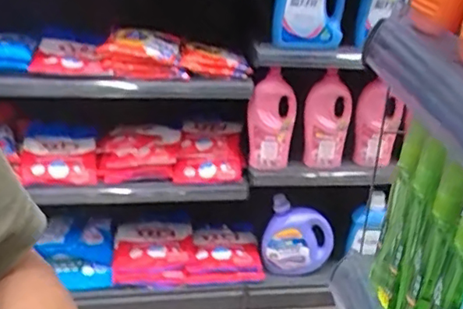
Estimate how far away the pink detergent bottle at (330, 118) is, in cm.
167.6
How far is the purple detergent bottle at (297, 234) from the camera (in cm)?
188.7
